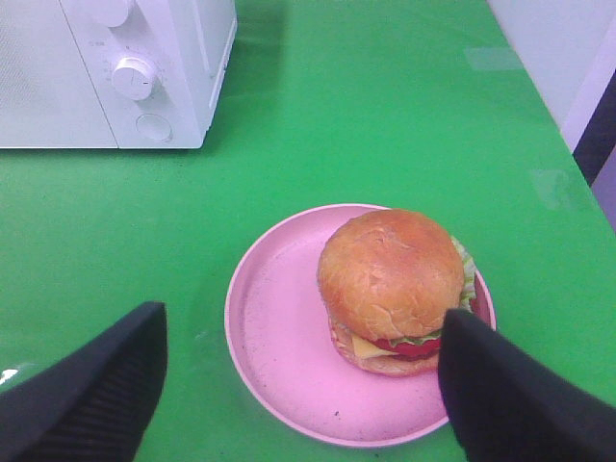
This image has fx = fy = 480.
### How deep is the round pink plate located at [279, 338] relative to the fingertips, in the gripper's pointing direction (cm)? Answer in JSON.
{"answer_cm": 22.2}

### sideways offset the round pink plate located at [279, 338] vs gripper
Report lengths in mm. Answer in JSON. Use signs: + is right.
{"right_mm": -18}

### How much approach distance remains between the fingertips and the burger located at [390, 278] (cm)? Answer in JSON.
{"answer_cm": 17.0}

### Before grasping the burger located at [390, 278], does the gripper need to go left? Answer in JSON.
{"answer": false}

